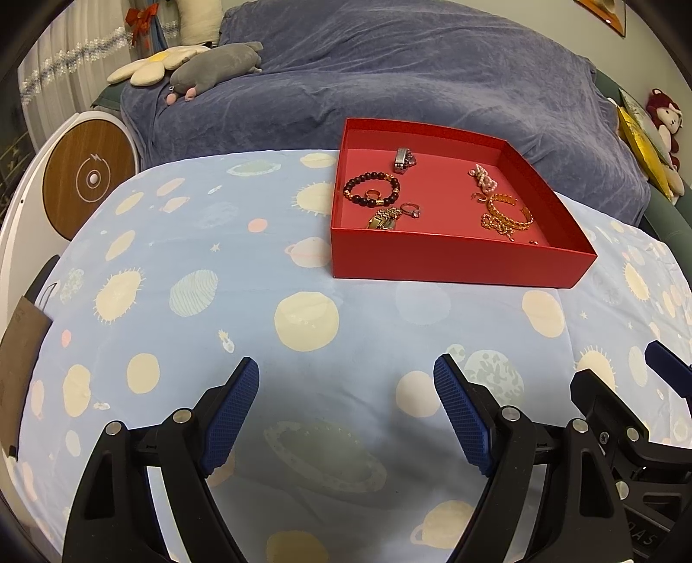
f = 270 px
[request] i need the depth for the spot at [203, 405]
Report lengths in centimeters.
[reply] Around 7.2 centimeters.
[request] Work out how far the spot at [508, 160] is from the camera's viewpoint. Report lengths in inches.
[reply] The depth is 12.0 inches.
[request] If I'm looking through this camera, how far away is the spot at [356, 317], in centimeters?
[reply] The camera is 18.6 centimeters from the spot at [356, 317].
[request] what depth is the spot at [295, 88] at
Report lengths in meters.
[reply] Roughly 0.647 meters from the viewpoint.
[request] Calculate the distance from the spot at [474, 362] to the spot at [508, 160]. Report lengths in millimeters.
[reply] Just about 312 millimeters.
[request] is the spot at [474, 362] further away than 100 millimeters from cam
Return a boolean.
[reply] True
